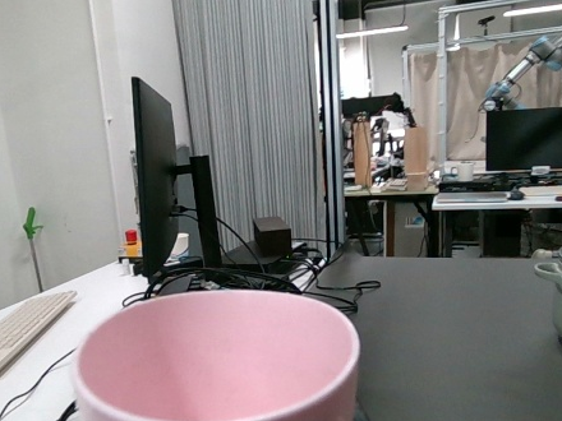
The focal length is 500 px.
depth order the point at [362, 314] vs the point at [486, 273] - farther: The point at [486, 273].
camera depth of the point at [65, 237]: 2.49 m.
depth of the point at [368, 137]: 3.11 m.
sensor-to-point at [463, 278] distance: 1.15 m.
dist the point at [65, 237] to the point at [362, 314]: 1.98 m.
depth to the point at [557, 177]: 2.64 m.
